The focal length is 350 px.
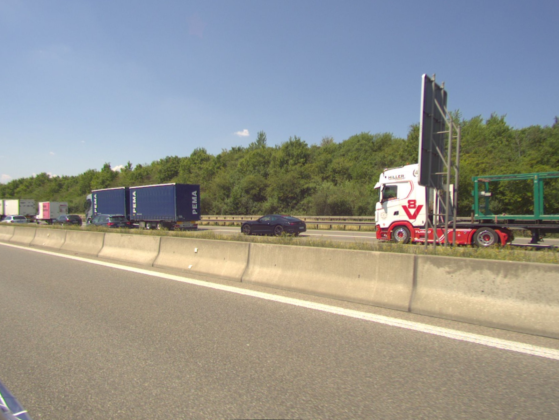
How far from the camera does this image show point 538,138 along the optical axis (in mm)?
35556

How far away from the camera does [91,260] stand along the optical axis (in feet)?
36.2

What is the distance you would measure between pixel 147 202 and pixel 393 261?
29591mm

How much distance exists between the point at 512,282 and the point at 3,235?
24.4 m

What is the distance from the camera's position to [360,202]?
39123 millimetres

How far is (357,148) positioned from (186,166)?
111ft

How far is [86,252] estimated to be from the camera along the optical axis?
40.3 ft

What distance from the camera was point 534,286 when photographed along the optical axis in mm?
4360

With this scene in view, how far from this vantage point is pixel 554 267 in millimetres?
4277

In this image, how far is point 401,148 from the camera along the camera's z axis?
43618 millimetres

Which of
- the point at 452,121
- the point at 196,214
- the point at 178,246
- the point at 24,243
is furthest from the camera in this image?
the point at 196,214

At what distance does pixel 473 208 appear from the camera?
1533 cm

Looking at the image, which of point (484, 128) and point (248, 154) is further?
point (248, 154)

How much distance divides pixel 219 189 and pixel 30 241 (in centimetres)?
3815

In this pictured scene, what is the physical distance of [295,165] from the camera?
5220cm

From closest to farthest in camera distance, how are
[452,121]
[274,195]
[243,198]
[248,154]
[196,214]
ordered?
1. [452,121]
2. [196,214]
3. [274,195]
4. [243,198]
5. [248,154]

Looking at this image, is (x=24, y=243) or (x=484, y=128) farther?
(x=484, y=128)

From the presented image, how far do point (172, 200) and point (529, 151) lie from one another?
33.1 metres

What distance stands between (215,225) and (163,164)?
4167 cm

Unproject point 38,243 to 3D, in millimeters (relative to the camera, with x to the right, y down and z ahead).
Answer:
(-11085, 1477, 15694)

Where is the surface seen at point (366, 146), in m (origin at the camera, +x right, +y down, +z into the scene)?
(12.39, -8.82, 50.07)

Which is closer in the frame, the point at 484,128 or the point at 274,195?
the point at 484,128

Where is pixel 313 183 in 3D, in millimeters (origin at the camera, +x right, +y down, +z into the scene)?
(4517, -3354, 46105)
